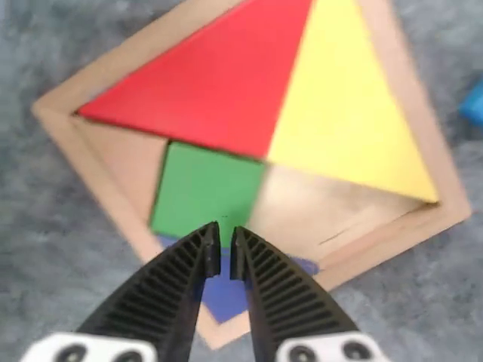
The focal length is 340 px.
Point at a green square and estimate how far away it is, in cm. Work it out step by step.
Pixel: (208, 185)
Edges: (160, 185), (251, 206)
Apparent span = √((251 - 160)² + (206 - 185)²) = 93 px
Actual span ≈ 3.5 cm
Distance from the camera = focal length · actual span / apparent span = 340 · 3.5 / 93 = 12.8 cm
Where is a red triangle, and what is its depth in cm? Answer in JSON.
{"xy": [212, 92], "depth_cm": 12.0}
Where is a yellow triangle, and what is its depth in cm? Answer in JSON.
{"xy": [343, 128], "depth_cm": 12.5}
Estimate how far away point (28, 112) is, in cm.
12.8
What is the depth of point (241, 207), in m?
0.131
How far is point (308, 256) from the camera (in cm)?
14.3
